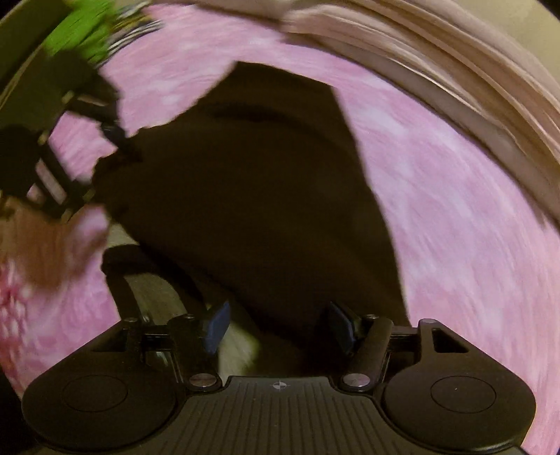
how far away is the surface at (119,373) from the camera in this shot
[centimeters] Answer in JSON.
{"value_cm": 5.2}

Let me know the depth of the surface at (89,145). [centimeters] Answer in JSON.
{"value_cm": 24.4}

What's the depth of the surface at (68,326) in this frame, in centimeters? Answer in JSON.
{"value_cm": 15.0}

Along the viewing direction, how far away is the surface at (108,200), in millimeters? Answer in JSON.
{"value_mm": 204}

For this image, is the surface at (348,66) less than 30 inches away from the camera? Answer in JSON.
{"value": true}

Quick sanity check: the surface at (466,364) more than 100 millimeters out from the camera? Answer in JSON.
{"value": false}

